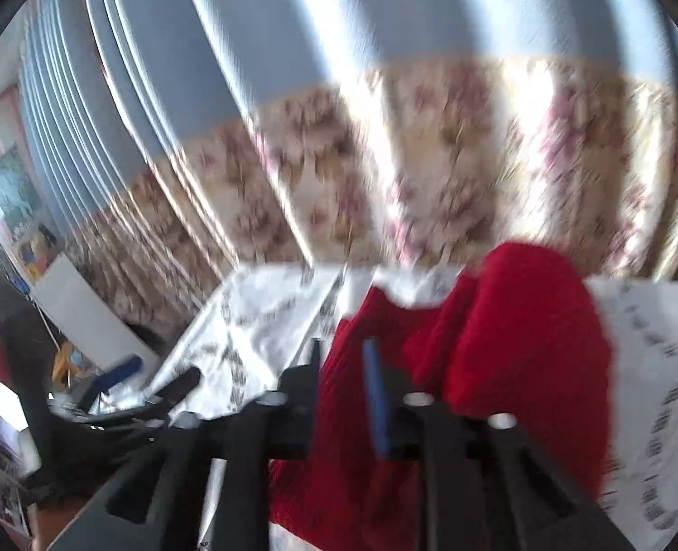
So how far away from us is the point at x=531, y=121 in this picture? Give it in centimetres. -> Estimated at 25.3cm.
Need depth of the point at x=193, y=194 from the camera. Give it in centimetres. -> It's about 62.0cm away.
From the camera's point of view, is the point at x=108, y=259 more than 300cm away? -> no
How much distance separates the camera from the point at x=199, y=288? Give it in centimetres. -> The depth is 102.7cm.
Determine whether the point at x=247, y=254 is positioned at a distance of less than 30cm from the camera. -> no
